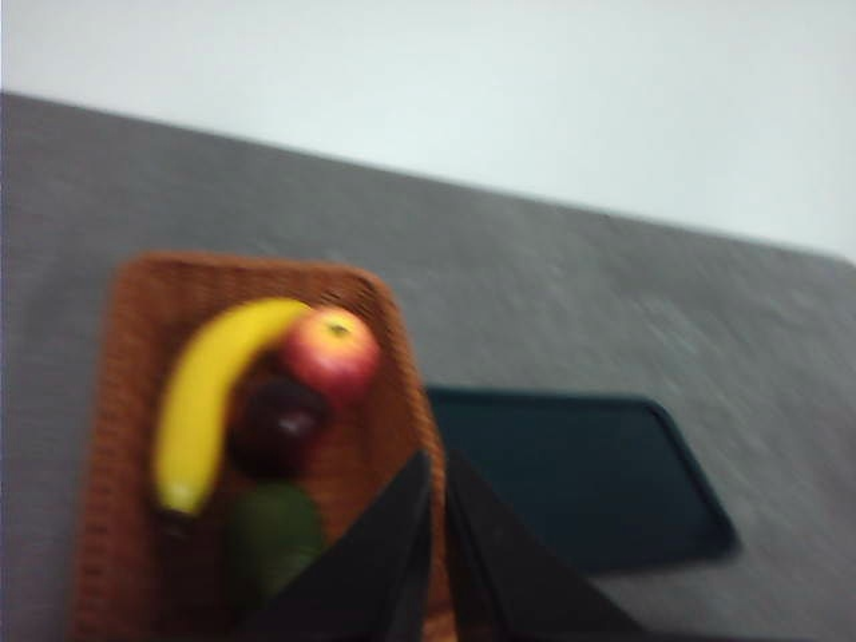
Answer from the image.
| the wicker basket at pixel (147,585) sideways distance from gripper (centimetres) | 15 to the left |
| the wicker basket at pixel (147,585) ahead of fingertips along the gripper's pointing direction (centimetres) | 15 |
